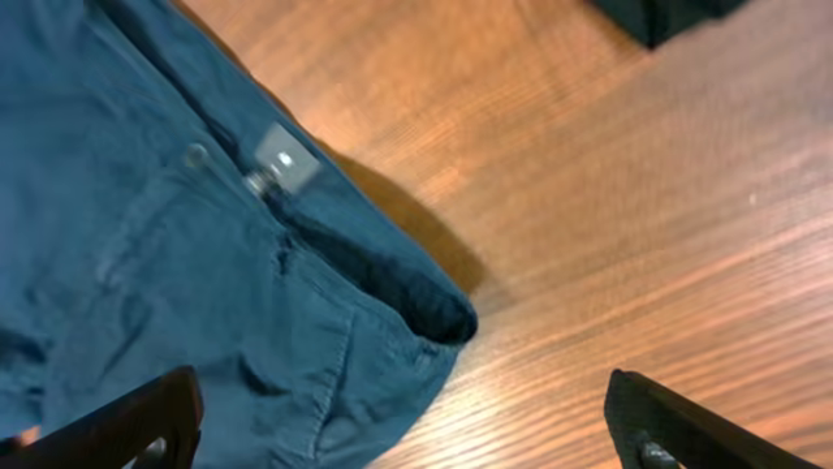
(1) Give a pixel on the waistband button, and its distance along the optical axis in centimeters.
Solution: [195, 155], 31 cm
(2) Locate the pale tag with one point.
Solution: [288, 159]
